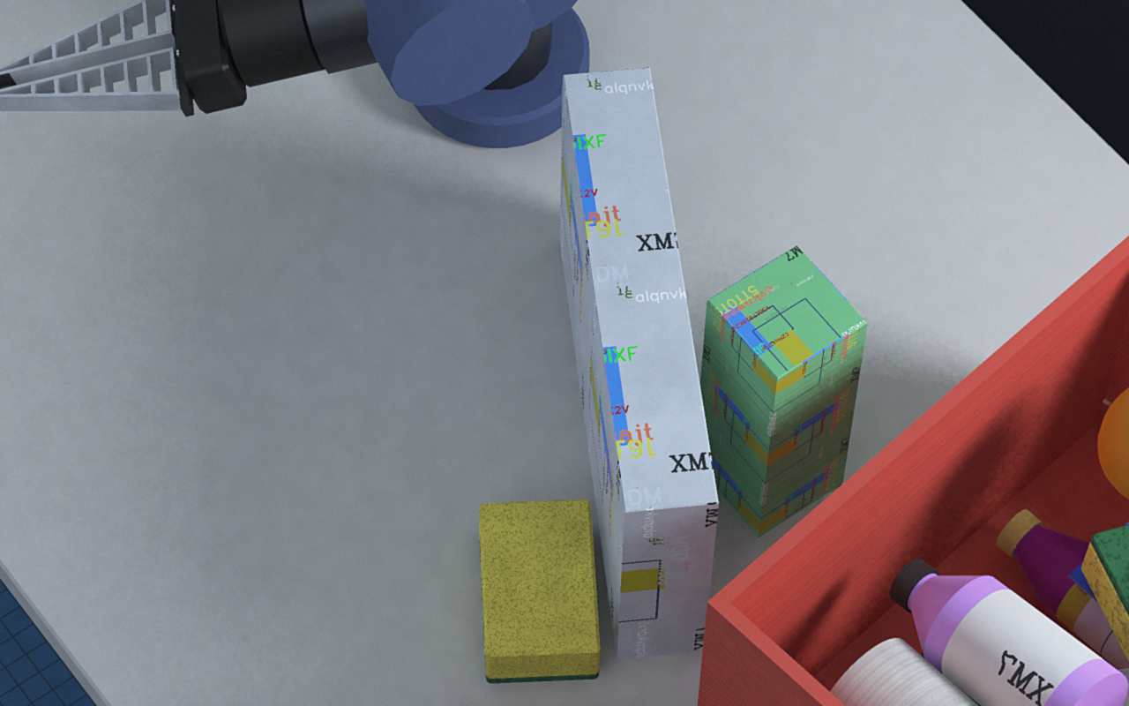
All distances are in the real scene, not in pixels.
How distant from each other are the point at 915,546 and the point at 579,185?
30.7 cm

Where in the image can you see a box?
[636,364]

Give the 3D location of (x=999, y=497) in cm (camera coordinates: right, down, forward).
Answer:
(27.9, 9.2, 227.5)

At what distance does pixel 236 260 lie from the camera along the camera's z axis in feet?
7.857

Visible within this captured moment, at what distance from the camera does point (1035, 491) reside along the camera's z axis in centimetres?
230.3

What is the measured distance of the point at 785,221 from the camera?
2417mm

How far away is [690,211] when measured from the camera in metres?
2.421

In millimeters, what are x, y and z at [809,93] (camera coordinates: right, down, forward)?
(171, -181, 2475)

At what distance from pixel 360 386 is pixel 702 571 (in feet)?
1.021

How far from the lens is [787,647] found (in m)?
2.147

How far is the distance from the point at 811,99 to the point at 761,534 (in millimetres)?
352

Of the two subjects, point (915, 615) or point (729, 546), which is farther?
point (729, 546)

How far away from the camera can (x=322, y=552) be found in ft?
7.468

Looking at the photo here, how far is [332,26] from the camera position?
2.162 metres

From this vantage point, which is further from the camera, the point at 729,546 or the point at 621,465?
the point at 729,546

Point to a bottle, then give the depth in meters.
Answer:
(1001, 643), 2.045 meters

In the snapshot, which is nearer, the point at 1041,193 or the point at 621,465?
the point at 621,465

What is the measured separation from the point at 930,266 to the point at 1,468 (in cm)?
63.5

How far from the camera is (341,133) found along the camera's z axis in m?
2.452
